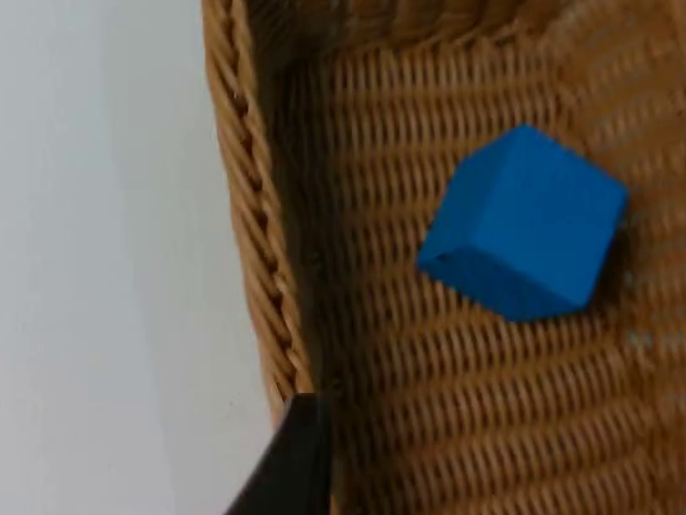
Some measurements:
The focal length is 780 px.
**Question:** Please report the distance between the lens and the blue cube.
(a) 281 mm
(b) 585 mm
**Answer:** (a) 281 mm

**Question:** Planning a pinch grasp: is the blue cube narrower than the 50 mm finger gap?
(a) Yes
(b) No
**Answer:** (b) No

